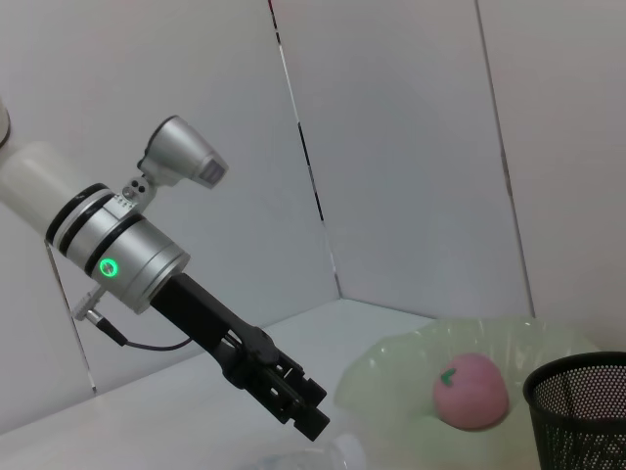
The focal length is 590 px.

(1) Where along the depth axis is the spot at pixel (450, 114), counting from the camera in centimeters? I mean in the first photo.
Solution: 64.5cm
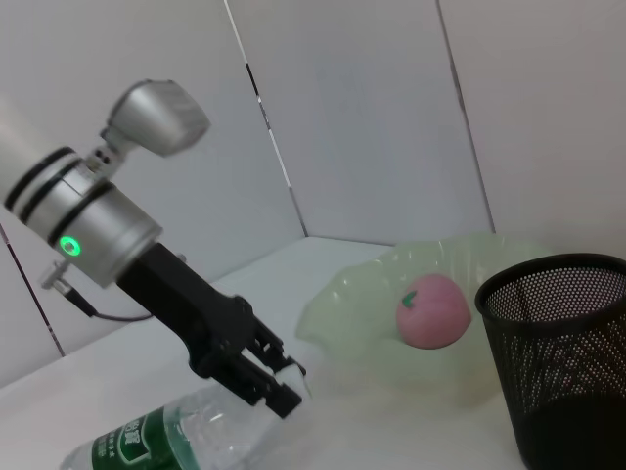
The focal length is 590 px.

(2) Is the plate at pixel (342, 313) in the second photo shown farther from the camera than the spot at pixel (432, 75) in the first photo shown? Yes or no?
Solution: no
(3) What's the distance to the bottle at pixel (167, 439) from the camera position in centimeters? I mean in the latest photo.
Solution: 37.1cm
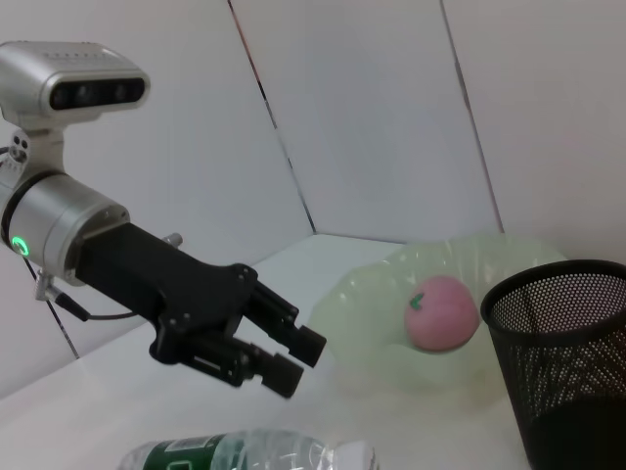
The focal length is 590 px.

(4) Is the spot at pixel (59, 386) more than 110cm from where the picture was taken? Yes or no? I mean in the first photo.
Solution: no
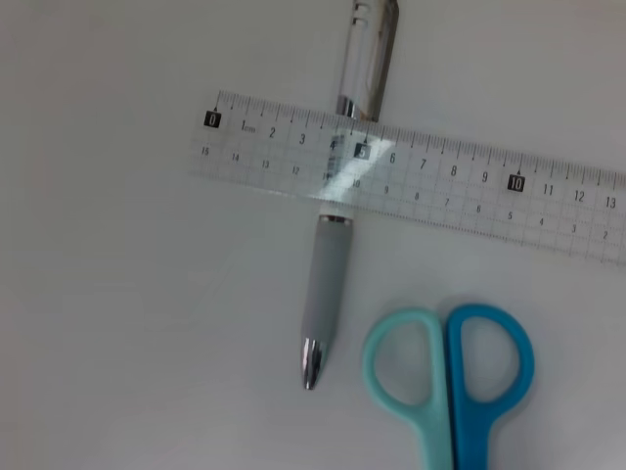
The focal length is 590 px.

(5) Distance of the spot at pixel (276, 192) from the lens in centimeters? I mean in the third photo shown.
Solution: 91.8cm
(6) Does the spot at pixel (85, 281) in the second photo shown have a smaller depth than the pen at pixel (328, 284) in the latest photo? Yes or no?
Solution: no
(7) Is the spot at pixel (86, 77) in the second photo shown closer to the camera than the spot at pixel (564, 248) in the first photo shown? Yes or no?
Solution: no
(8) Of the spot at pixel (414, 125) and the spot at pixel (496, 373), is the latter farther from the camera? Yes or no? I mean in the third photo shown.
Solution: no
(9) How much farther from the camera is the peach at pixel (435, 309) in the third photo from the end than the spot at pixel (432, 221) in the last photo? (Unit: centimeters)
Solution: 29.2cm
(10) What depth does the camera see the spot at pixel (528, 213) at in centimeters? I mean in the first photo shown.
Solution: 59.7cm
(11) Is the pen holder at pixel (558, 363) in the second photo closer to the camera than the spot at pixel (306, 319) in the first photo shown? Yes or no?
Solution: yes
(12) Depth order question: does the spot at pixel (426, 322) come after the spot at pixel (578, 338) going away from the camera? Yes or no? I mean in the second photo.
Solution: yes
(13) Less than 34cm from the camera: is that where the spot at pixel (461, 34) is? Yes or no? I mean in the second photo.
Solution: no
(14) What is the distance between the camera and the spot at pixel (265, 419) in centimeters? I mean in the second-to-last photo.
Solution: 49.9cm
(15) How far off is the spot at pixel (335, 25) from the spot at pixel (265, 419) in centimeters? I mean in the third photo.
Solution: 44.3cm
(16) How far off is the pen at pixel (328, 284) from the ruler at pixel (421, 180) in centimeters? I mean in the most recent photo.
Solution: 4.6cm
